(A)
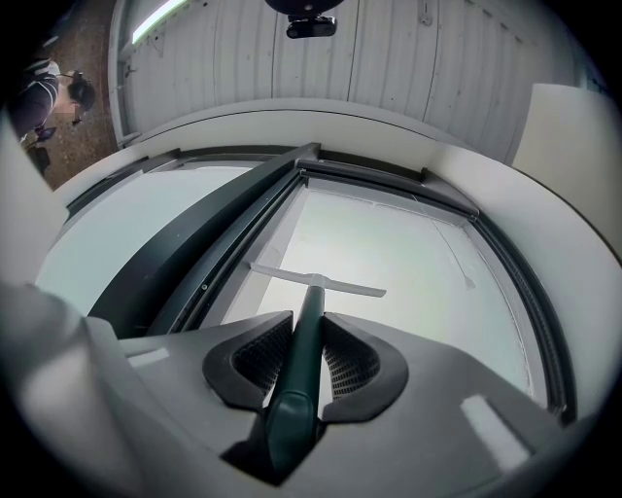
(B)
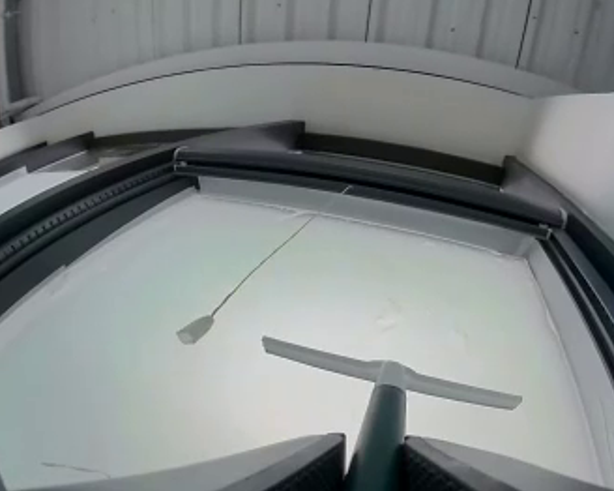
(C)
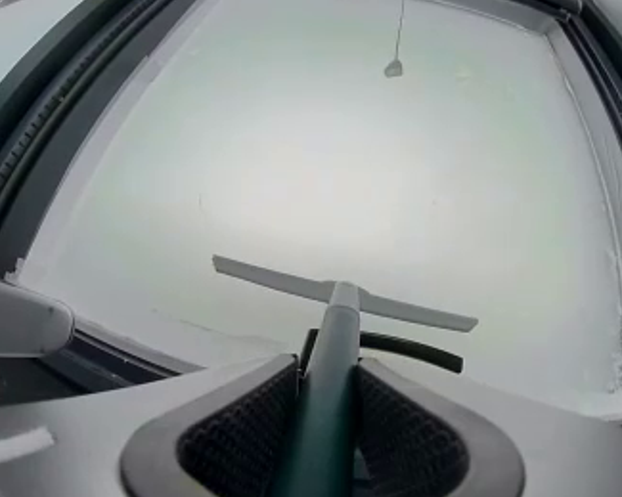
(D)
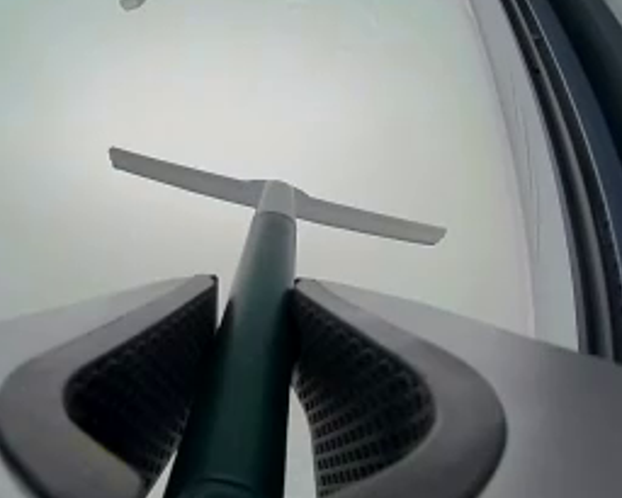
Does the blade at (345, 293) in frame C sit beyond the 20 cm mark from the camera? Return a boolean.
False

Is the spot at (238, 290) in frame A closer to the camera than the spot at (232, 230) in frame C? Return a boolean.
True

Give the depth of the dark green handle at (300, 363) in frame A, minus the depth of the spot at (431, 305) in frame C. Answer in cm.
-18.9

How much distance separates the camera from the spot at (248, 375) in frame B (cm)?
25.2

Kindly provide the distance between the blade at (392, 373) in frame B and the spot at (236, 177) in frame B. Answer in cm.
52.5

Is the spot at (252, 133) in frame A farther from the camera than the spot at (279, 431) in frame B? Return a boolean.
True

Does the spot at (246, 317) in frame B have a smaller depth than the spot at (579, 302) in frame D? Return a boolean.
False

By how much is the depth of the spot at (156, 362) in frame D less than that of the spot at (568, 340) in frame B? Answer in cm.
15.5

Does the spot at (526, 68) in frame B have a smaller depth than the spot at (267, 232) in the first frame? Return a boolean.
False

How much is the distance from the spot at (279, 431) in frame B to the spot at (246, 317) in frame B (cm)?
14.8

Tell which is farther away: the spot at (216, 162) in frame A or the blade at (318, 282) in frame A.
spot at (216, 162) in frame A

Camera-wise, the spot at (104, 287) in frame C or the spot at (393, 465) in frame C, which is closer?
spot at (393, 465) in frame C

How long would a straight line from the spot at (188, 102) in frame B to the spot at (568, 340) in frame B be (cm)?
176.9

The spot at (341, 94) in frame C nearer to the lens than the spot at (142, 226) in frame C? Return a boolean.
False

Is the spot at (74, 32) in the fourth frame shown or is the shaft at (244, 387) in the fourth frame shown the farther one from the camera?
spot at (74, 32) in the fourth frame shown

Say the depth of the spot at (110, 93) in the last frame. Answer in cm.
26.6

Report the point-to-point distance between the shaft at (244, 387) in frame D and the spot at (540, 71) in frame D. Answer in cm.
35.5

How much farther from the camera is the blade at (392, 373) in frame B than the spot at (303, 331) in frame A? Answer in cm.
5.1

